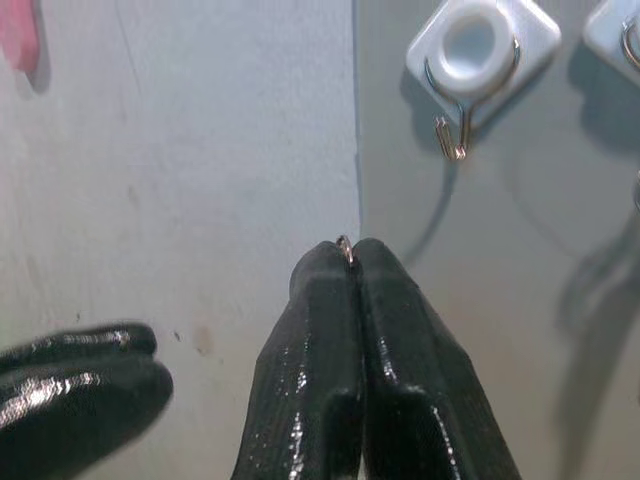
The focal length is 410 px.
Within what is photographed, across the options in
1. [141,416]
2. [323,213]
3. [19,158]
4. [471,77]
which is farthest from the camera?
[19,158]

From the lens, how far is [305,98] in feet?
0.635

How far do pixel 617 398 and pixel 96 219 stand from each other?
428 mm

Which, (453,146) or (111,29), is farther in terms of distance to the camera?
(111,29)

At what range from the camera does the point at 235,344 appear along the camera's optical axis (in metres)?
0.275

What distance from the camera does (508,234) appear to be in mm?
137

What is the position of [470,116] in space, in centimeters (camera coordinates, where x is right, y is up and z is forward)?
(5.2, 4.2, 13.8)

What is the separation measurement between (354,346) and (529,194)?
0.317 ft

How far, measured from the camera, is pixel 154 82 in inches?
11.34

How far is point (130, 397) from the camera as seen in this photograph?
106 millimetres

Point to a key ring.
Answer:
(345, 245)

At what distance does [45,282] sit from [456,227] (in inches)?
24.11

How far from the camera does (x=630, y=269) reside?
116mm

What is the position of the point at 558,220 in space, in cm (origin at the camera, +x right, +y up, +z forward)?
(7.5, 0.6, 12.6)

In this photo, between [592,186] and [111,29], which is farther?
[111,29]

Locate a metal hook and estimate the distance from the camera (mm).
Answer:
(469, 55), 133 mm

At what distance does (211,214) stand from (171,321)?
12.1 cm

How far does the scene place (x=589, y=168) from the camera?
11.8 centimetres

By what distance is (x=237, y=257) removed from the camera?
0.836ft
